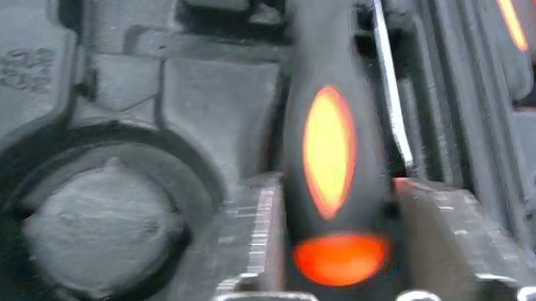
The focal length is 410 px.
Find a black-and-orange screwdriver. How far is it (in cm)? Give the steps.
Location: (335, 163)
Endpoints: (287, 110), (374, 105)
Apparent size = sqrt((374 - 287)^2 + (110 - 105)^2) = 87 px
Actual size ≈ 2.4 cm
Depth = focal length * actual size / apparent size = 410 * 2.4 / 87 = 11.3 cm
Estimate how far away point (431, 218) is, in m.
0.087
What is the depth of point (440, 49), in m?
0.144
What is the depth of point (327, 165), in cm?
10.3
